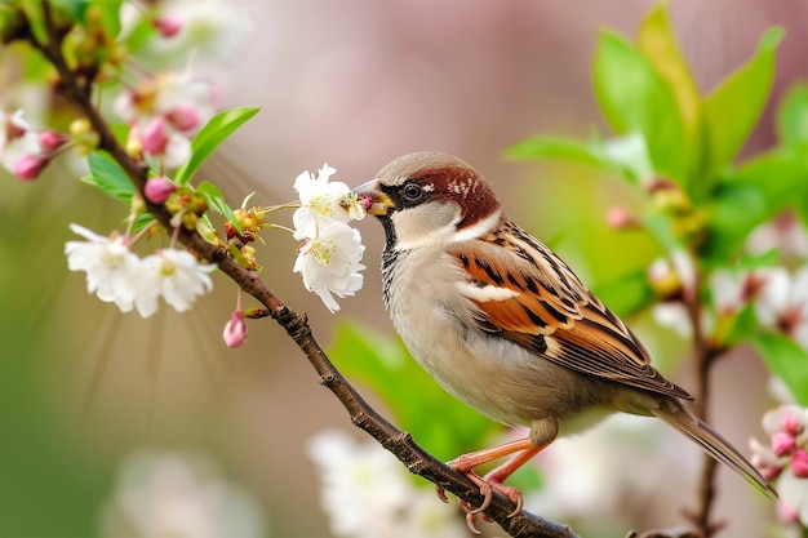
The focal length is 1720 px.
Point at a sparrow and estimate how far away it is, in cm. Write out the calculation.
Pixel: (513, 323)
Opposite edges: (365, 183), (776, 493)
Size in pixels = sqrt((776 - 365)**2 + (493 - 183)**2) = 515 px
Physical size ~ 14.8 cm
Depth = focal length * physical size / size in pixels = 1720 * 14.8 / 515 = 49.4 cm
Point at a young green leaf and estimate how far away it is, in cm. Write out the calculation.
Pixel: (740, 103)
Opposite edges: (707, 173), (776, 29)
Size in pixels = sqrt((776 - 707)**2 + (173 - 29)**2) = 160 px
Physical size ~ 5.0 cm
Depth = focal length * physical size / size in pixels = 1720 * 5.0 / 160 = 53.8 cm
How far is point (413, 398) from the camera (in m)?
0.536
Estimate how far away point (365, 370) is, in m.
0.536
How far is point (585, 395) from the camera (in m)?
0.498
